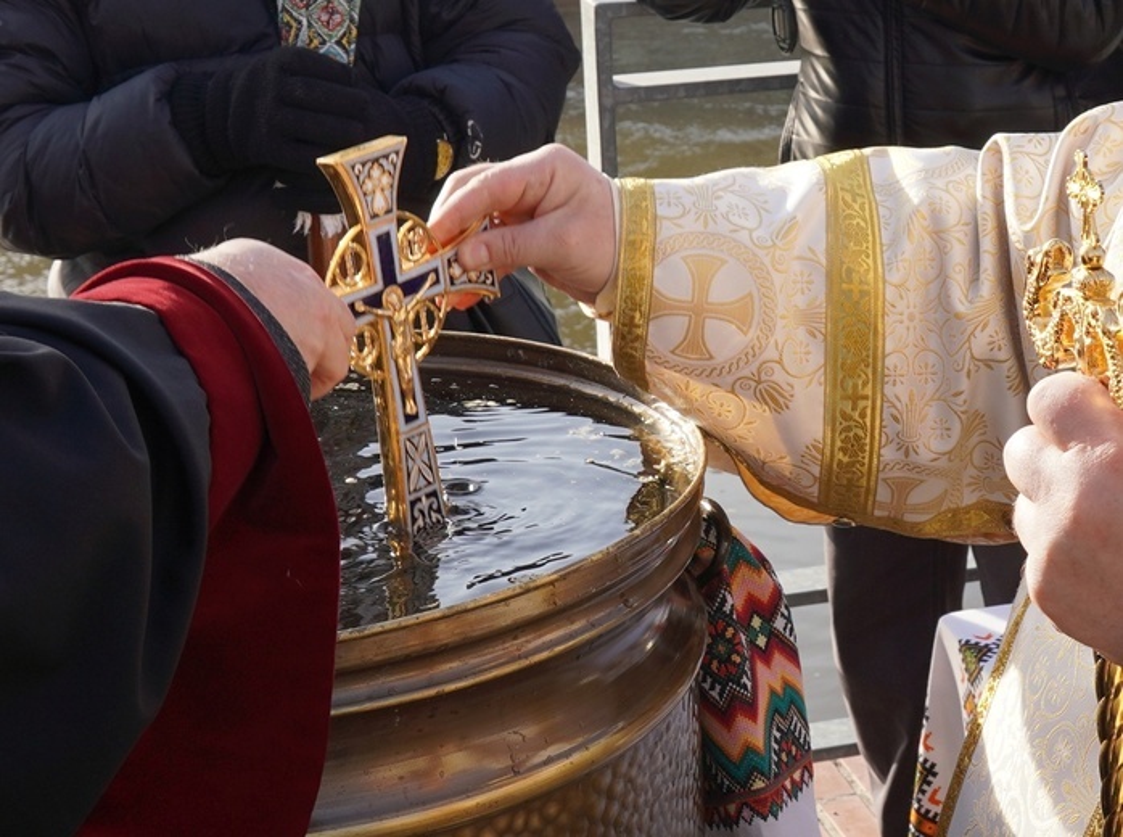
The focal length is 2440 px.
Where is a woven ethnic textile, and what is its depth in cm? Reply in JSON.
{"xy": [748, 688], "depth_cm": 180.5}
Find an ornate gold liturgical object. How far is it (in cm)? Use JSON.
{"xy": [394, 321], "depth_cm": 170.9}
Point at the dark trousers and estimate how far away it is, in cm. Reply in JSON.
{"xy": [898, 639], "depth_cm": 265.0}
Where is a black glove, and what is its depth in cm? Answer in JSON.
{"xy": [269, 111], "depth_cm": 224.0}
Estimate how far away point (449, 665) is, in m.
1.532
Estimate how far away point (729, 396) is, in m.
1.950
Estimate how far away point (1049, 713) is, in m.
1.721
